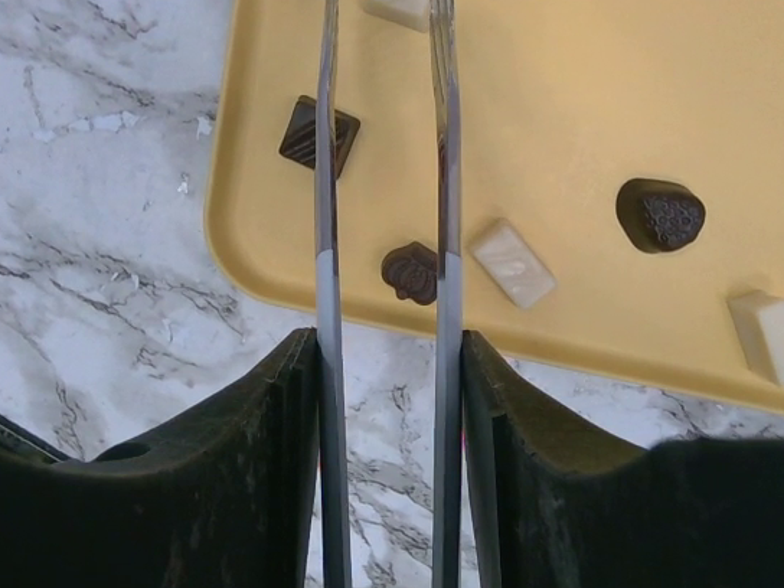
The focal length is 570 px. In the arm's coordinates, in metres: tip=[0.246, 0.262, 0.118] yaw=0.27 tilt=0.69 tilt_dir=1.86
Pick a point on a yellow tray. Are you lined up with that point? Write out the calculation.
Yellow tray: pixel (691, 54)
Spot straight below the gripper: (404, 281)
Gap right in the picture ≈ 0.117 m
Gap up in the picture ≈ 0.089 m
Picture right, in the arm's axes = (cos(yaw), sin(yaw)) = (cos(0.27), sin(0.27)) = (0.964, 0.267)
Picture up, in the arm's axes = (-sin(yaw), cos(yaw)) = (-0.267, 0.964)
Move = gap right · picture right + gap up · picture up = 0.117 · (0.964, 0.267) + 0.089 · (-0.267, 0.964) = (0.089, 0.117) m
Goal = tip + move = (0.246, 0.262) + (0.089, 0.117) = (0.335, 0.379) m
Distance to move = √(0.089² + 0.117²) = 0.147 m
Lined up (within 0.02 m)? 0.147 ≥ 0.02, so no
